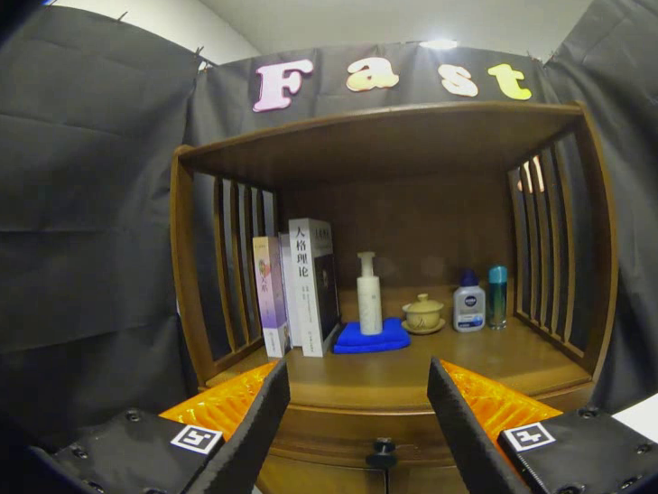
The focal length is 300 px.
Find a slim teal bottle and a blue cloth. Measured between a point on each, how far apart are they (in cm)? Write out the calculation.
Slim teal bottle: at (497, 274), depth: about 50.7 cm
Blue cloth: at (393, 338), depth: about 48.5 cm
Offset across the image: about 23.1 cm
Depth offset = 50.7 - 48.5 = 2.2 cm
Straight-line distance = sqrt(offset across the image^2 + depth offset^2) = sqrt(23.1^2 + 2.2^2) = 23.2 cm
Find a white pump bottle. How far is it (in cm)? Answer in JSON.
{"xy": [369, 282], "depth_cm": 54.4}
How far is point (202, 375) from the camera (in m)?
0.33
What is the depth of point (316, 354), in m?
0.46
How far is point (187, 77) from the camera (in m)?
0.92
